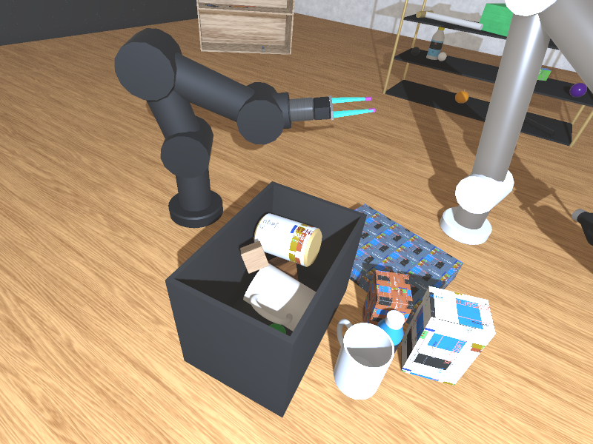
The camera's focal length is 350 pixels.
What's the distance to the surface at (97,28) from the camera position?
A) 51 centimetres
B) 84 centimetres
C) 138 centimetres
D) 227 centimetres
D) 227 centimetres
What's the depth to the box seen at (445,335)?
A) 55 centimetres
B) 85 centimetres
A) 55 centimetres
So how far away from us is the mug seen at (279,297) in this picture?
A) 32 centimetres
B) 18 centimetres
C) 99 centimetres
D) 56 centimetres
D) 56 centimetres
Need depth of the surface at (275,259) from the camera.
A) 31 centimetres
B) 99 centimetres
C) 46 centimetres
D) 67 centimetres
D) 67 centimetres
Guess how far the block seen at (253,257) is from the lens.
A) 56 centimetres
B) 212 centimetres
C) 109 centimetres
A) 56 centimetres
